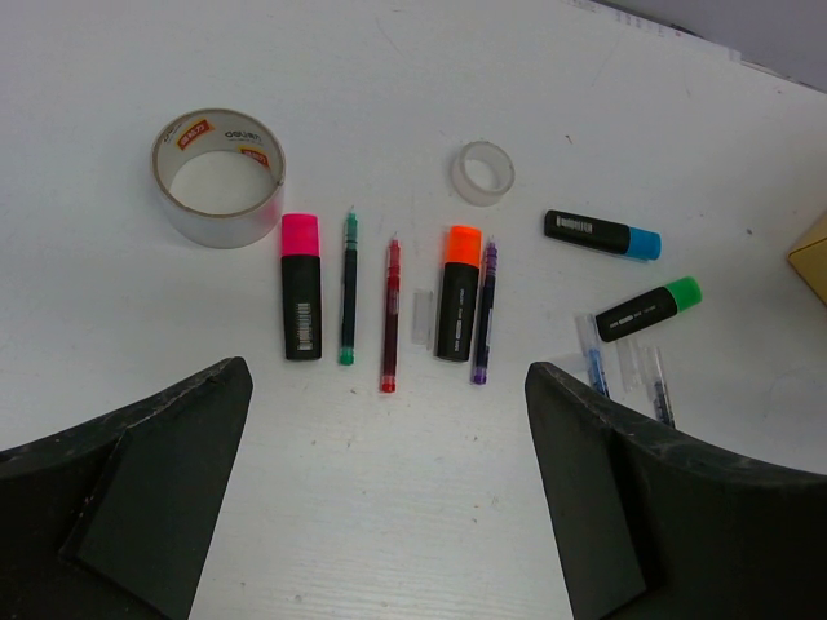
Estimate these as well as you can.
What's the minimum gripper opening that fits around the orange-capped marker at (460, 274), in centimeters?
roughly 2.5 cm
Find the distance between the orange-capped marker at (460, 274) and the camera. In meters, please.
roughly 0.381 m
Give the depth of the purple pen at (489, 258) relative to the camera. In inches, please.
roughly 15.9 in
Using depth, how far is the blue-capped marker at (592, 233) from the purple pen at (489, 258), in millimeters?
roughly 97 mm
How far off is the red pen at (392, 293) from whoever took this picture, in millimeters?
roughly 372 mm
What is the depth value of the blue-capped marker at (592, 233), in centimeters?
roughly 42.6 cm
